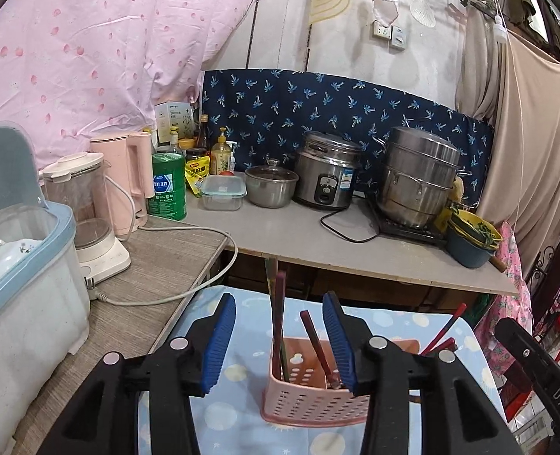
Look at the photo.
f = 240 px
Tell me the distance between the camera and the blender seen at (86,216).
About 383 mm
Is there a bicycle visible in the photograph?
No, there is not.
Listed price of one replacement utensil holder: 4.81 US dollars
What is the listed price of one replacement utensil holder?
4.81 US dollars
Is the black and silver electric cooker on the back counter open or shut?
The cooker is shut, with its lid in place.
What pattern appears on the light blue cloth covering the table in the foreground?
Pale polka dots
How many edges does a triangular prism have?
Nine edges
